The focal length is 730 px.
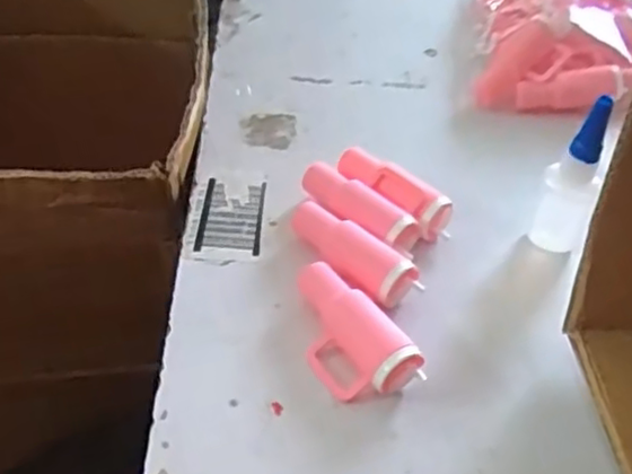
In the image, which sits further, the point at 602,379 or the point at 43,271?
the point at 43,271

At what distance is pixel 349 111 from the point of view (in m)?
0.557

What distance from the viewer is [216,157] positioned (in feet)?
1.685

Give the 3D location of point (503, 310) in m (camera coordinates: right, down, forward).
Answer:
(0.110, 0.043, 0.426)

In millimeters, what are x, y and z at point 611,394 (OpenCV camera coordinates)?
(150, 80, 371)

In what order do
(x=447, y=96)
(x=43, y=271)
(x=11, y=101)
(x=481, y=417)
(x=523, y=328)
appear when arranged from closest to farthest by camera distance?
(x=481, y=417) → (x=523, y=328) → (x=43, y=271) → (x=447, y=96) → (x=11, y=101)

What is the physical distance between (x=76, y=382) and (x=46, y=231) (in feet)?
0.503

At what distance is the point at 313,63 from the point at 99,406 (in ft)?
1.087

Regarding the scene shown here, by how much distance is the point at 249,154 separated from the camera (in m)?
0.517

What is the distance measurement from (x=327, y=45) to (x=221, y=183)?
198 mm

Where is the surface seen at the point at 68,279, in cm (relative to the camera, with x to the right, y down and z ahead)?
(-17.7, 3.0, 53.0)

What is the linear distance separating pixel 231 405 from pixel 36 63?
2.352ft

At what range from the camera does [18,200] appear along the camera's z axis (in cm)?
47.2

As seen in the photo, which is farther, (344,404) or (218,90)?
(218,90)

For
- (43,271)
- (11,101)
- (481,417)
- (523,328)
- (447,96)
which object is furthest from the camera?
(11,101)

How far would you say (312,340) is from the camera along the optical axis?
1.309 ft

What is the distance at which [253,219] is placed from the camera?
1.542 ft

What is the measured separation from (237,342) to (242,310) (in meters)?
0.022

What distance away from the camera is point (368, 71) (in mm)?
600

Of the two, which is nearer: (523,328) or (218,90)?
(523,328)

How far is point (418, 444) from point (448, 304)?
0.097 metres

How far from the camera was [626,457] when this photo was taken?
0.349 metres

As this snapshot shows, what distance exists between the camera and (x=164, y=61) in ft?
3.117
